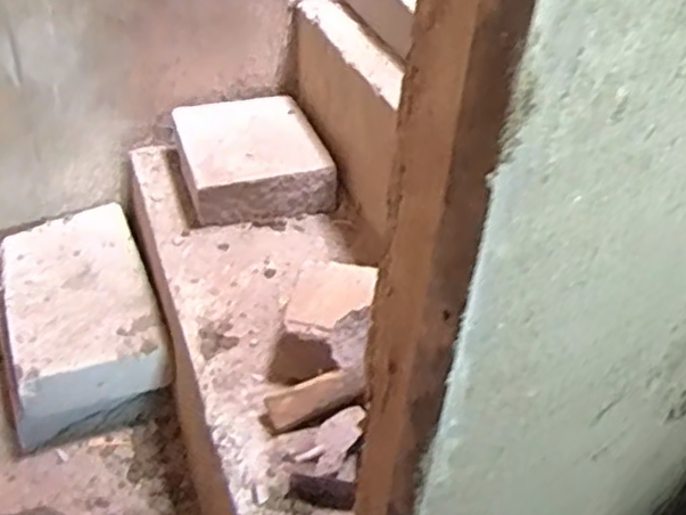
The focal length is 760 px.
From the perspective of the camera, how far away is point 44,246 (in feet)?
3.872

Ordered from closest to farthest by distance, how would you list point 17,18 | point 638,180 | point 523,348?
point 638,180, point 523,348, point 17,18

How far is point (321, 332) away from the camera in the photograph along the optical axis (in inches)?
31.35

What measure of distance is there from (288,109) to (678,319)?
904 mm

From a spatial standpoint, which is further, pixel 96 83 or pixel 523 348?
pixel 96 83

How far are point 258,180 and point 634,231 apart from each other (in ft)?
2.524

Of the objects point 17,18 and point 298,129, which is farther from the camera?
point 298,129

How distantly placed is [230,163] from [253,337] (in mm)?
292

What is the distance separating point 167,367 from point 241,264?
0.177 metres

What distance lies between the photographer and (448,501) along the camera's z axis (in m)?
0.434

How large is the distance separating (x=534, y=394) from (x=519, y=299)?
79mm

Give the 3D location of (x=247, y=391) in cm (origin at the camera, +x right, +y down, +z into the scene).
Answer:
(-10.4, 14.5, 81.9)

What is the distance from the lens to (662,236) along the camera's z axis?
35.6 cm

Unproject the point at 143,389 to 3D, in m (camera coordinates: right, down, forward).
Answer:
(-0.278, 0.183, 1.049)

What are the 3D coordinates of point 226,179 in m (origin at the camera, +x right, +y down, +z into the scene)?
(-0.162, -0.109, 1.052)

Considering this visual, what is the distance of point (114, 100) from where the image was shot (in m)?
1.183

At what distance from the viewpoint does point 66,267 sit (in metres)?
1.140

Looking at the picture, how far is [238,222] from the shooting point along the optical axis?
109.1 centimetres

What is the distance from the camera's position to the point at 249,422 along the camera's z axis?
2.622 feet

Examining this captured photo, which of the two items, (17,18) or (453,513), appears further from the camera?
(17,18)

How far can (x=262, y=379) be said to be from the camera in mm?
822

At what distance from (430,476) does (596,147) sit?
0.204 metres

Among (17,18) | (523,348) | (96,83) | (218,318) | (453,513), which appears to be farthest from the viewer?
(96,83)
